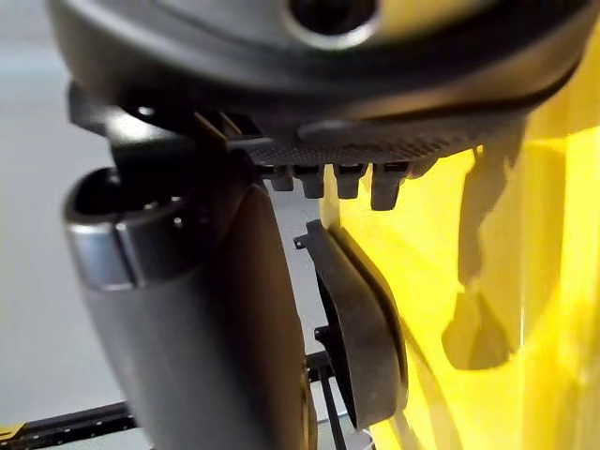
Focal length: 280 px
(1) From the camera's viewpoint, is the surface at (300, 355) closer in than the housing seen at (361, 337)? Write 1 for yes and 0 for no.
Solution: 1
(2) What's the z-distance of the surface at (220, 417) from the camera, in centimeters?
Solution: Close to 5.5 cm.
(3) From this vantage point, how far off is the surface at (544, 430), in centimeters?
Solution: It's 10.3 cm away.
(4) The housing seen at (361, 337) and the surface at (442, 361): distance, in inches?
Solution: Roughly 2.2 in in a straight line.
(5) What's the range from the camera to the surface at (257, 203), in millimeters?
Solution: It's about 67 mm away.
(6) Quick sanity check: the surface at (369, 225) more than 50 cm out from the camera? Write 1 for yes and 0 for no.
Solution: 0
